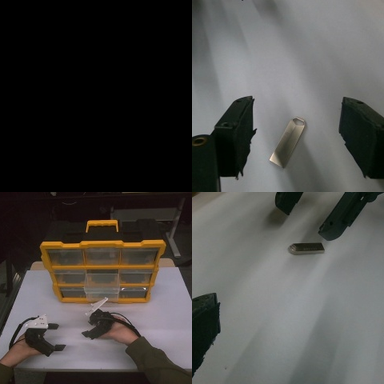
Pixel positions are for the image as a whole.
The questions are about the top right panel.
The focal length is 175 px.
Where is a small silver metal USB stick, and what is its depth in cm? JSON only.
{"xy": [289, 143], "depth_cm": 13.0}
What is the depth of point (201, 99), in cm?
15.8
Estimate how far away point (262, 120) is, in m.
0.143
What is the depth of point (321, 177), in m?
0.121
